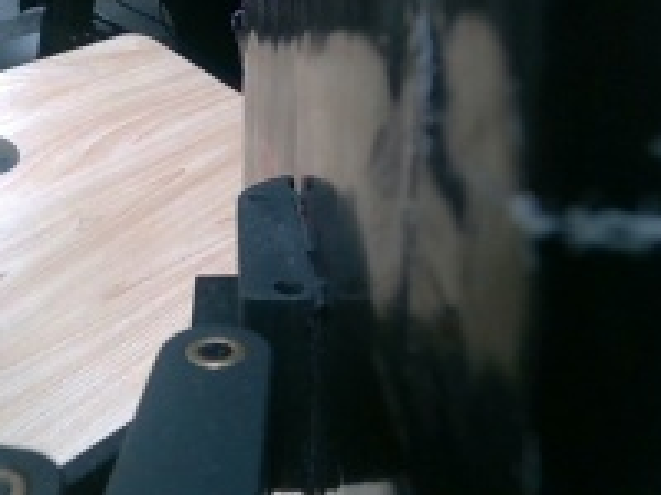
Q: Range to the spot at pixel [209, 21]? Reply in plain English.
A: It's 166 centimetres away.
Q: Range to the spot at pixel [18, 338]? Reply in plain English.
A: It's 39 centimetres away.
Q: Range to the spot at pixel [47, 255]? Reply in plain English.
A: It's 44 centimetres away.
